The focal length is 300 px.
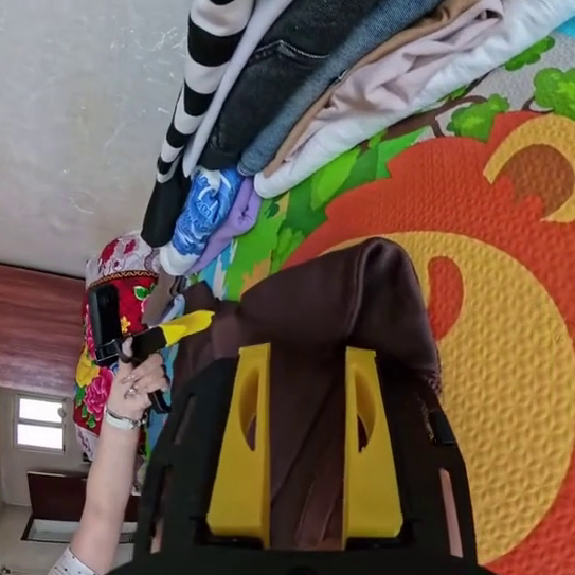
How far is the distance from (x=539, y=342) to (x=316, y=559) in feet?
0.501

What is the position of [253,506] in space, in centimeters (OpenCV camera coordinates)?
(-0.8, 4.8, 5.5)

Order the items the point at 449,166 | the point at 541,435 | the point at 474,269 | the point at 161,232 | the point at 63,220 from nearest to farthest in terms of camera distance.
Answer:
the point at 541,435, the point at 474,269, the point at 449,166, the point at 161,232, the point at 63,220

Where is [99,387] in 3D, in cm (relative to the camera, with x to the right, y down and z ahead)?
(-95.2, 44.6, 126.8)

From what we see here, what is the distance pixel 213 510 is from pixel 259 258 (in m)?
0.453

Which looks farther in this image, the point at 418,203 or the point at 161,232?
the point at 161,232

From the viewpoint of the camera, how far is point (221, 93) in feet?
0.935

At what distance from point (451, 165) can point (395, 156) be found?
7.9 cm

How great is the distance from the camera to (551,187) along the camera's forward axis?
13.6 centimetres

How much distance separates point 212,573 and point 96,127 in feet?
3.809

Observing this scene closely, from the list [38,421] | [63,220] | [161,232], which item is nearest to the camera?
[161,232]

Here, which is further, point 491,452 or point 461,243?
point 461,243

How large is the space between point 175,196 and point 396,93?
42.3cm

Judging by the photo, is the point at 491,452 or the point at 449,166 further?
the point at 449,166

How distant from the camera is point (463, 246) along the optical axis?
0.184 meters

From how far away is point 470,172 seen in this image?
197 millimetres

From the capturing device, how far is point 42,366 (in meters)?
1.668

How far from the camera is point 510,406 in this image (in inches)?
4.73

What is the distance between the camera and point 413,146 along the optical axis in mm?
263

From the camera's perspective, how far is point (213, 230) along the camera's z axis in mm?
549

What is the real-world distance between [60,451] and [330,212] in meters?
6.495

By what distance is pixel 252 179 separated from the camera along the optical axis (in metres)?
0.552

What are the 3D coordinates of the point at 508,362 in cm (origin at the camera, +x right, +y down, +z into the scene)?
(12.1, 3.5, 13.2)
